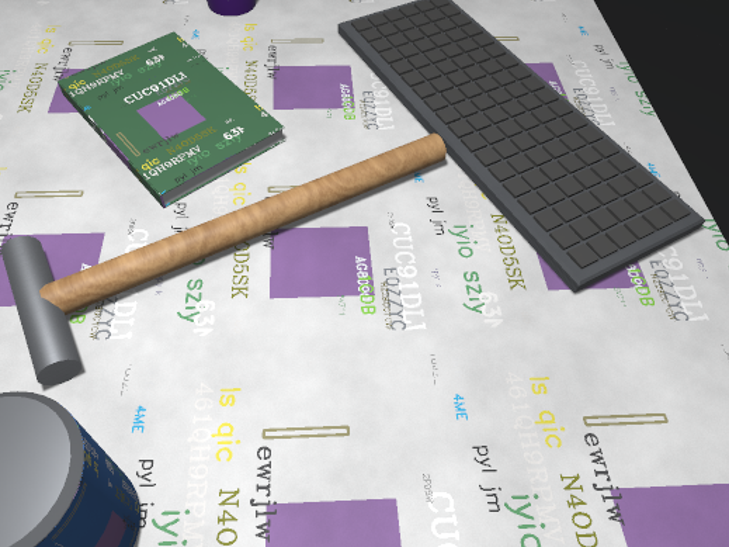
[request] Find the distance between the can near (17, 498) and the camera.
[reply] 23.5cm.
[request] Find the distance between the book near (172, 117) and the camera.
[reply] 50.0cm.
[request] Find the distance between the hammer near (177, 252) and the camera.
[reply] 41.3cm.
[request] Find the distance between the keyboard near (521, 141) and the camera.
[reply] 50.7cm.
